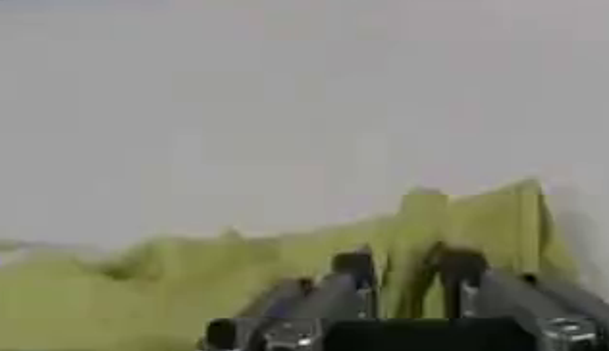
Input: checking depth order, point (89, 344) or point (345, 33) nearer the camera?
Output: point (89, 344)
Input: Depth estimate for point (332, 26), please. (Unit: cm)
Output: ~50.6 cm
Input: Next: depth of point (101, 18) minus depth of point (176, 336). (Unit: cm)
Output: ~31.6 cm
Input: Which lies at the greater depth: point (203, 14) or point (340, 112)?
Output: point (203, 14)
